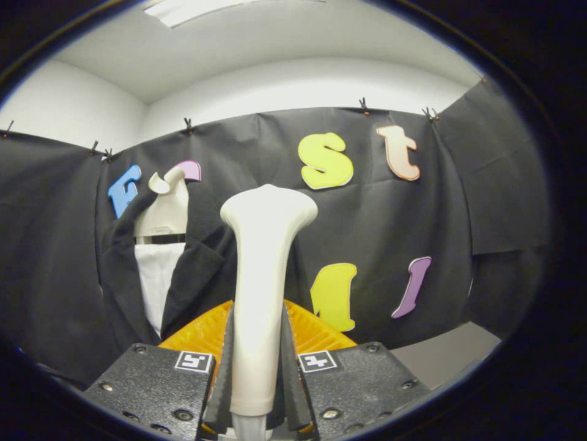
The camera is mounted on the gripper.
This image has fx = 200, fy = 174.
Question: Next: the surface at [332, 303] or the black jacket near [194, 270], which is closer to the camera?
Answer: black jacket near [194, 270]

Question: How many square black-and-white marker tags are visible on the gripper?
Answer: There are two square black-and-white marker tags visible on the gripper.

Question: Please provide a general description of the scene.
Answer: A gripper holds a cream-white object resembling a handheld garment steamer in the foreground. Behind it, a dark jacket is displayed over a white garment or form on the left, in front of black fabric decorated with colourful letter shapes. A white wall and ceiling are visible above the fabric.

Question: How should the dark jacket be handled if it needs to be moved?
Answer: It should be supported at the shoulders and lifted gently so that the fabric is not creased or pulled.

